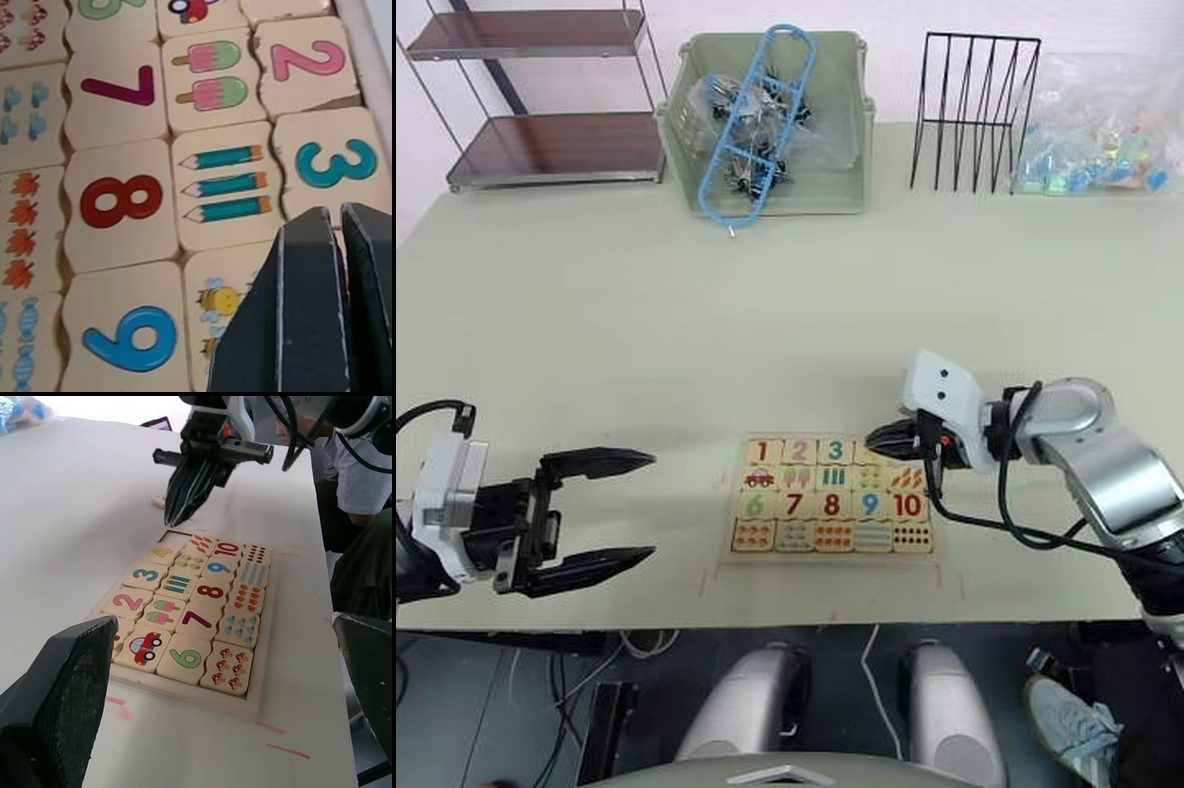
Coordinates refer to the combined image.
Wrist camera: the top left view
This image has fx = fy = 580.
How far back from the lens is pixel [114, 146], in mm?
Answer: about 159 millimeters
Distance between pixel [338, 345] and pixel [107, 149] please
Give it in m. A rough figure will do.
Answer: about 0.11 meters
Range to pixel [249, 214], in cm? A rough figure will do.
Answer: about 14 centimeters
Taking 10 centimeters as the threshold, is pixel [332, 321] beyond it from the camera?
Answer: no
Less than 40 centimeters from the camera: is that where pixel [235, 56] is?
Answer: yes
